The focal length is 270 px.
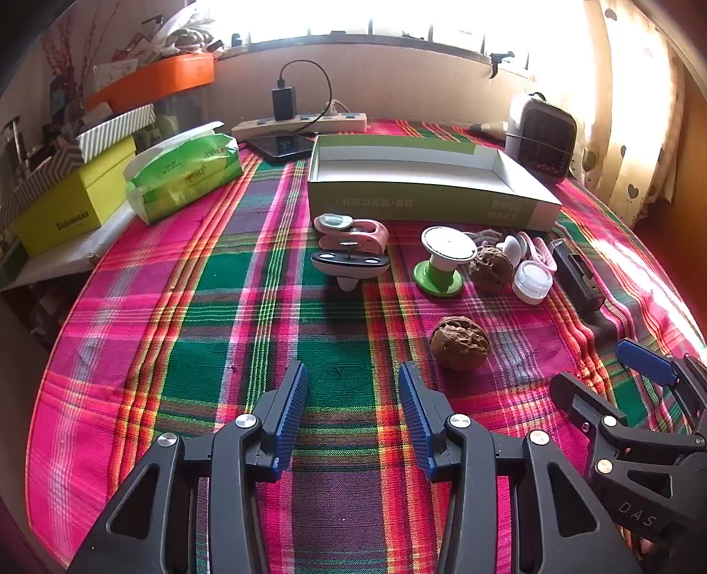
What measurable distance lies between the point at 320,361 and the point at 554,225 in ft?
0.928

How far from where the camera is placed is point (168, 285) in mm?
166

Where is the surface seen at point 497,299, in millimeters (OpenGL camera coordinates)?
(94, 0, -160)

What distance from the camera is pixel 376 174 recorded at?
27.5cm

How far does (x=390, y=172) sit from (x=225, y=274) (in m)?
0.212

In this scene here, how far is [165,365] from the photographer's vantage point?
0.407 ft

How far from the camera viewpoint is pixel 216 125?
229 millimetres

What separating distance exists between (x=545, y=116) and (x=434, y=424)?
16.80 inches

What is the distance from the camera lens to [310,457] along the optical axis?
0.329ft

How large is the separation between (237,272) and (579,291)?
0.817ft

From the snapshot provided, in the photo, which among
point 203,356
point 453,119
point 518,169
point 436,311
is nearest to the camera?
point 203,356

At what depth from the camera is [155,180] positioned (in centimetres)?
21.1

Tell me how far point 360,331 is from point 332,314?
0.019m

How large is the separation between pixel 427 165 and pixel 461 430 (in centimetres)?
31.4

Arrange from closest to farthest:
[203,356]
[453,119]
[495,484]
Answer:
[495,484] → [203,356] → [453,119]

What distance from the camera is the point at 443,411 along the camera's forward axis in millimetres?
82

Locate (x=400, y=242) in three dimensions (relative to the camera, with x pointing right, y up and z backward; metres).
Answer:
(0.034, 0.043, -0.195)

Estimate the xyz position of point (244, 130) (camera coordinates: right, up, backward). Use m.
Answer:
(-0.201, 0.314, -0.402)

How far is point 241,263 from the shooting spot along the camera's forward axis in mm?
180

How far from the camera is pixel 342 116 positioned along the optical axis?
423 millimetres

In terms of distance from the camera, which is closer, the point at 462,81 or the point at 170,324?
the point at 170,324

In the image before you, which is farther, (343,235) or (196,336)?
(343,235)

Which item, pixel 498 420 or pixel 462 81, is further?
pixel 462 81
